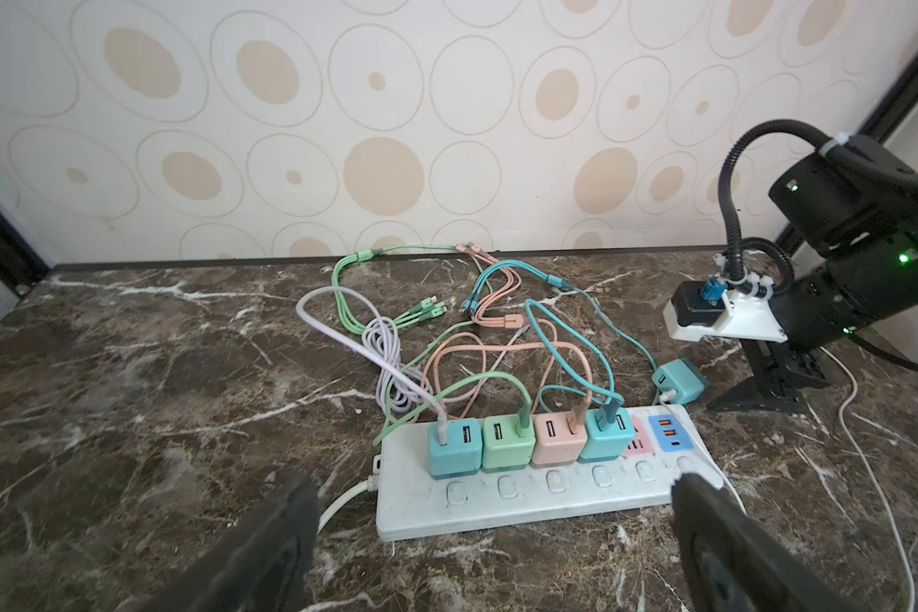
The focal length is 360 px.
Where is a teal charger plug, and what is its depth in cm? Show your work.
Pixel: (453, 459)
Edge pixels: (452, 421), (458, 475)
Apparent size = sqrt((458 - 452)^2 + (475 - 421)^2) = 54 px
Physical size: about 4.3 cm
Depth = focal length * physical size / apparent size = 360 * 4.3 / 54 = 28.7 cm
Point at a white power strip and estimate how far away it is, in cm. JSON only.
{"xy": [425, 506], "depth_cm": 27.5}
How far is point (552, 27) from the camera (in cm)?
41.3
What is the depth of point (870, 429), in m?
0.414
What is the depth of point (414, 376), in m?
0.386
